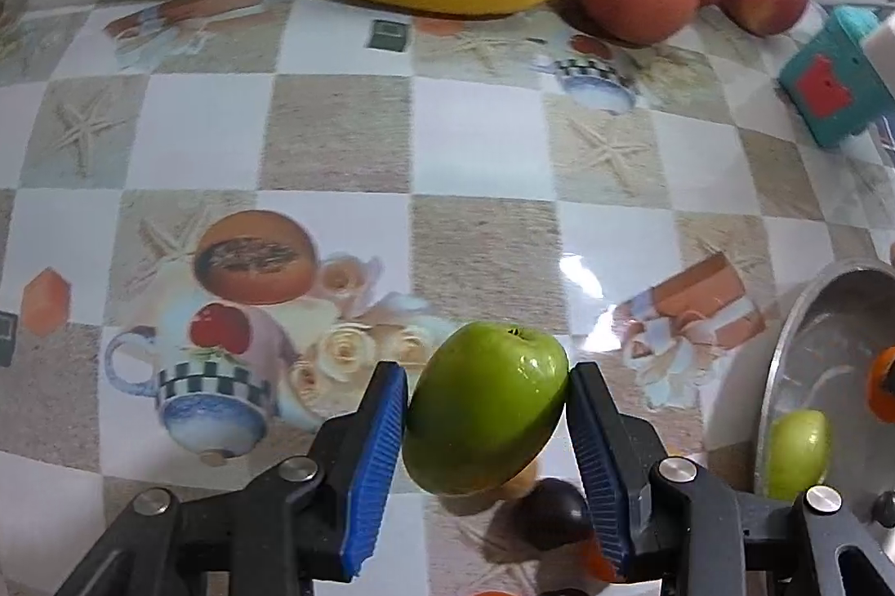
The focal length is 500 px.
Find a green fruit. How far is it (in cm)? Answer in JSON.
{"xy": [487, 399], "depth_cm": 10.9}
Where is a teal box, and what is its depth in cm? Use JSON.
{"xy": [828, 78], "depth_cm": 27.6}
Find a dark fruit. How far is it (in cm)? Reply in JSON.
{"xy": [551, 517], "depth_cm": 16.1}
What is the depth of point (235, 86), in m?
0.21
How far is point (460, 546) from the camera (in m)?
0.17
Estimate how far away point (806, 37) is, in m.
0.36
